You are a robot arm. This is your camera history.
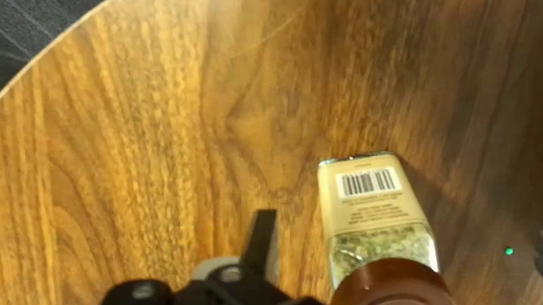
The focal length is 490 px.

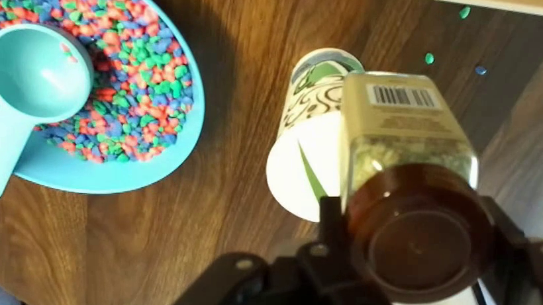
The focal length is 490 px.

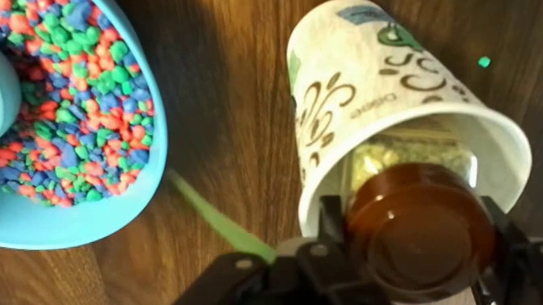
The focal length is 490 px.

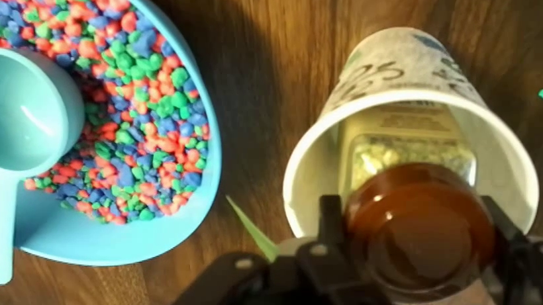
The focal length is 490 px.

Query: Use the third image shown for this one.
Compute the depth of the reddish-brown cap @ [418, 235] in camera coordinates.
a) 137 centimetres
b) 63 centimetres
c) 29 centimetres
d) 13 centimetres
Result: d) 13 centimetres
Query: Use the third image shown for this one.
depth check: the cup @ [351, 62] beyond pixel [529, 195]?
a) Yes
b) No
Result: b) No
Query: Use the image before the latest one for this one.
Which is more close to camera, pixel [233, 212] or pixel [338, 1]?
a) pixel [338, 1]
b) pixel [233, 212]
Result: a) pixel [338, 1]
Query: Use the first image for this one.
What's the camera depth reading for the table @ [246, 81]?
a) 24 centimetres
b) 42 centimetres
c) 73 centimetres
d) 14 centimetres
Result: a) 24 centimetres
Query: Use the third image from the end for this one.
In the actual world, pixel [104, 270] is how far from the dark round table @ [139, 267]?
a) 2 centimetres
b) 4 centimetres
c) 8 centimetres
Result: b) 4 centimetres
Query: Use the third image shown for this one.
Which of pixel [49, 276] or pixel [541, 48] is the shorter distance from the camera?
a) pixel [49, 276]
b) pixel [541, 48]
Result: b) pixel [541, 48]
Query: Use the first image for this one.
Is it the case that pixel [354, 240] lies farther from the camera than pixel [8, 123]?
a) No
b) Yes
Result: a) No
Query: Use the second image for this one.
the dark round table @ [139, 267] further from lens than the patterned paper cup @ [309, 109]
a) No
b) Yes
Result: b) Yes
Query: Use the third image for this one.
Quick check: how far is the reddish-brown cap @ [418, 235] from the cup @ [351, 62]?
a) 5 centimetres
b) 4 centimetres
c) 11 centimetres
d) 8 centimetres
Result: d) 8 centimetres
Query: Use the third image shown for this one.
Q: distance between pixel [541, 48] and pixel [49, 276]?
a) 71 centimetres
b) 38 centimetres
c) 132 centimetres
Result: b) 38 centimetres
